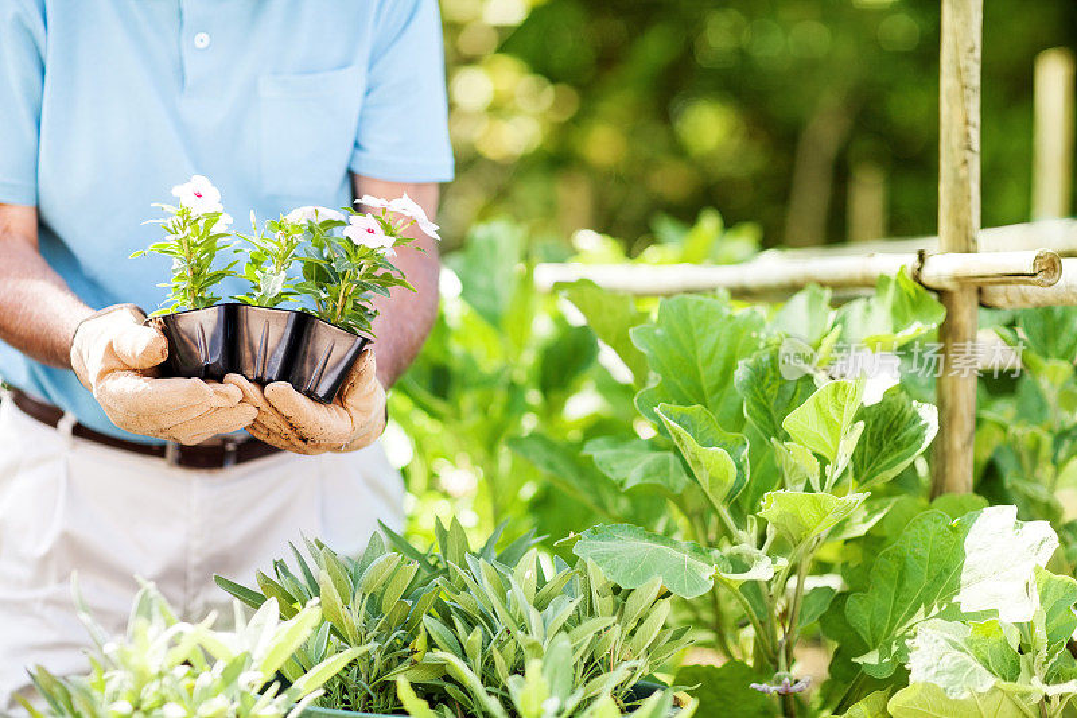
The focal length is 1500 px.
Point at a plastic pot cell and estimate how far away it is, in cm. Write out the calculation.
Location: (323, 359)
Opposite edges: (306, 395), (338, 328)
Span in the image = sqrt((338 - 306)**2 + (395 - 328)**2) = 74 px
True span ~ 6.3 cm
Distance from the camera = focal length * true span / span in the image = 1500 * 6.3 / 74 = 127.7 cm
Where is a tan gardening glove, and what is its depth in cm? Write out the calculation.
Location: (139, 387)
Opposite edges: (76, 332), (226, 433)
Span in the image = sqrt((226 - 76)**2 + (433 - 332)**2) = 181 px
True span ~ 15.2 cm
Distance from the camera = focal length * true span / span in the image = 1500 * 15.2 / 181 = 126.0 cm
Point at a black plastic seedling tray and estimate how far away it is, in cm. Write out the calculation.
Location: (260, 346)
Opposite edges: (150, 319), (357, 357)
Span in the image = sqrt((357 - 150)**2 + (357 - 319)**2) = 210 px
True span ~ 17.7 cm
Distance from the camera = focal length * true span / span in the image = 1500 * 17.7 / 210 = 126.4 cm
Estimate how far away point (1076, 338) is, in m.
1.756
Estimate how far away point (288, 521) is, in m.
1.670
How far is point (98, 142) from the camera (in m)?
1.520
